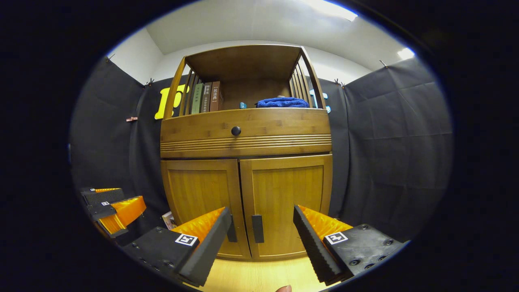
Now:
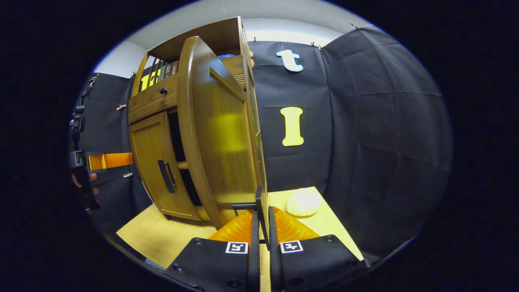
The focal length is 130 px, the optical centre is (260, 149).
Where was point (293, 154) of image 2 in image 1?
hidden
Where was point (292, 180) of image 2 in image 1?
hidden
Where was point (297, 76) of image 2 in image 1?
hidden
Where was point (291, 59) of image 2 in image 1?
hidden
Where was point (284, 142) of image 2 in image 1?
hidden
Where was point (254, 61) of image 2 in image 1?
hidden
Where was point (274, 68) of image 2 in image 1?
hidden
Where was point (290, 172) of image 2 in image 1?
hidden
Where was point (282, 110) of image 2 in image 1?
hidden
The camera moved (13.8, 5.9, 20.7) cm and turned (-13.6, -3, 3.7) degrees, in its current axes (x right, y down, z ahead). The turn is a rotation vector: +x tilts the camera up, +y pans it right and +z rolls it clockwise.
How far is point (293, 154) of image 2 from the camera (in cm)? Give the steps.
Match in image 1: hidden, so can't triangulate
Estimated depth ~ 92.3 cm
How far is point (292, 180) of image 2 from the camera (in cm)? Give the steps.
Match in image 1: hidden, so can't triangulate
Estimated depth ~ 97.1 cm
